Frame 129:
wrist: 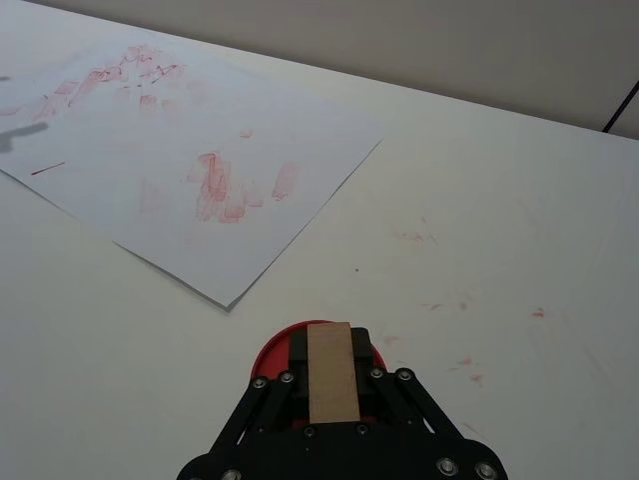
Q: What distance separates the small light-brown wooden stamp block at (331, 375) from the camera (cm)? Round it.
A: From where the picture was taken, the small light-brown wooden stamp block at (331, 375) is about 14cm away.
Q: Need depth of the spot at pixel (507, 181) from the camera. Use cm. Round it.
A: The depth of the spot at pixel (507, 181) is 30cm.
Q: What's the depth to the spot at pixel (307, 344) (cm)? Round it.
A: The spot at pixel (307, 344) has a depth from the camera of 16cm.
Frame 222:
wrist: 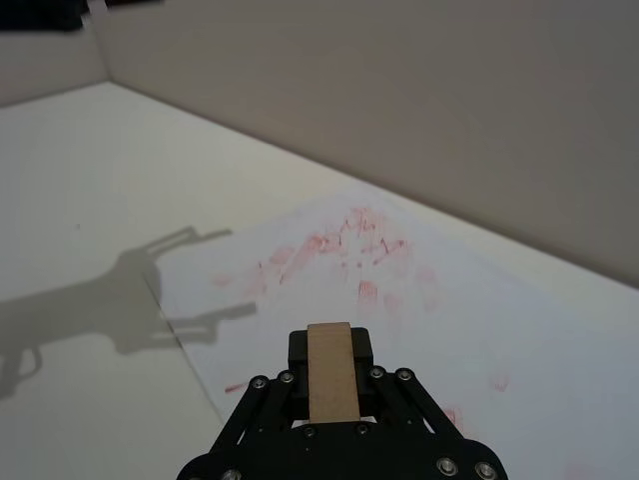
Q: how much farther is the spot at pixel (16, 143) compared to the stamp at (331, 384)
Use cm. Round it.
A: The spot at pixel (16, 143) sits deeper in the scene than the stamp at (331, 384), by 32cm.
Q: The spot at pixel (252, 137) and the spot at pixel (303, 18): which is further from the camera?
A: Between the spot at pixel (252, 137) and the spot at pixel (303, 18), the one lying at greater depth is the spot at pixel (252, 137).
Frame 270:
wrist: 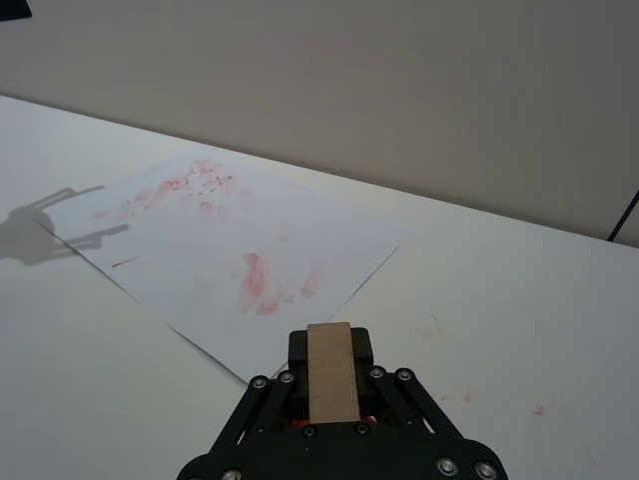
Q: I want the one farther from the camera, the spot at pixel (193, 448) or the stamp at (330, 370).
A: Comparing how far the spot at pixel (193, 448) and the stamp at (330, 370) are from the camera, the farther is the spot at pixel (193, 448).
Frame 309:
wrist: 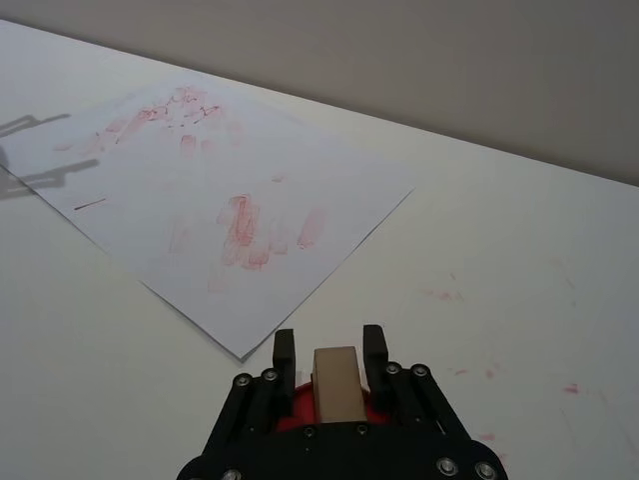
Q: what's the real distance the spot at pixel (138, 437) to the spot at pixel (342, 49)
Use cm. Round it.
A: The distance of the spot at pixel (138, 437) from the spot at pixel (342, 49) is about 34cm.
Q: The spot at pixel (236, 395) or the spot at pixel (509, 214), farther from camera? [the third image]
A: Between the spot at pixel (509, 214) and the spot at pixel (236, 395), the one that lies farther from the camera is the spot at pixel (509, 214).
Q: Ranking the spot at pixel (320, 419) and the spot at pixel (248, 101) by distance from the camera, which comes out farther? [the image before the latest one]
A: Ranking the spot at pixel (320, 419) and the spot at pixel (248, 101) by depth, the farther comes out as the spot at pixel (248, 101).
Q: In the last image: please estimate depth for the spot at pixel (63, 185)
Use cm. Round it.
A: The estimated depth of the spot at pixel (63, 185) from the camera is 30cm.
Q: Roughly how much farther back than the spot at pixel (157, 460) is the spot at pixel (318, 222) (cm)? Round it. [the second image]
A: How much farther the spot at pixel (318, 222) is than the spot at pixel (157, 460) from the camera: 14cm.
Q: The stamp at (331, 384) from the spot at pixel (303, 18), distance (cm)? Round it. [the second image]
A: The segment joining the stamp at (331, 384) and the spot at pixel (303, 18) has a length of 31cm.
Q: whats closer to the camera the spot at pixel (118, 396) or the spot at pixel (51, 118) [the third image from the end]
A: Looking at the spot at pixel (118, 396) and the spot at pixel (51, 118), what sits nearer the lens is the spot at pixel (118, 396).
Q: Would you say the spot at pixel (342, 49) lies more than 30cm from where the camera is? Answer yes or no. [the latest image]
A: Yes
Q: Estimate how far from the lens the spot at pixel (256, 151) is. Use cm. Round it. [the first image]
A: The distance between the lens and the spot at pixel (256, 151) is 30cm.
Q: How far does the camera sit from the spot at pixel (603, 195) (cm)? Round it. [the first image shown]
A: The camera's distance to the spot at pixel (603, 195) comes out to 30cm.
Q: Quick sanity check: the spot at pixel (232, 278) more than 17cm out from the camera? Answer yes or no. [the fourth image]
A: Yes
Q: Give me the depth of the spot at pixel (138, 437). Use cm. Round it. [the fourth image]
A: Relative to the camera, the spot at pixel (138, 437) sits at a depth of 18cm.
